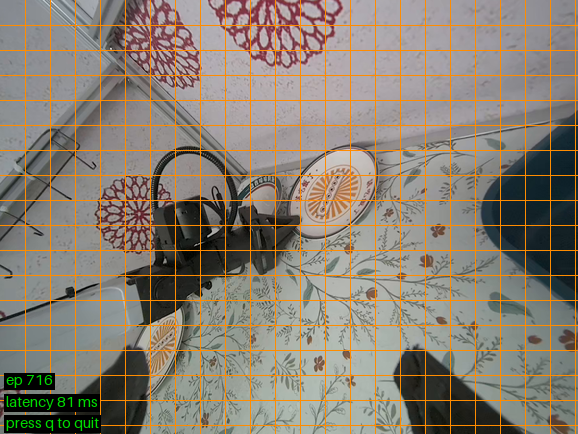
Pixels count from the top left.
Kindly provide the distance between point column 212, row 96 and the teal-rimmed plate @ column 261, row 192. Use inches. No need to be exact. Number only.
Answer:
9
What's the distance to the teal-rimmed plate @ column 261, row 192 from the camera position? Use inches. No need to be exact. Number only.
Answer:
24
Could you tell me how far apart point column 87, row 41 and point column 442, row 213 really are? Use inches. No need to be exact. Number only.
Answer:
28
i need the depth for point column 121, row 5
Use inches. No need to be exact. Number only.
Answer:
17
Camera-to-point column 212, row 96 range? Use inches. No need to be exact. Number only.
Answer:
22
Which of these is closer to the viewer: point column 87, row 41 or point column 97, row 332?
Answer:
point column 97, row 332
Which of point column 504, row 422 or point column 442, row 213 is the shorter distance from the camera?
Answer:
point column 504, row 422
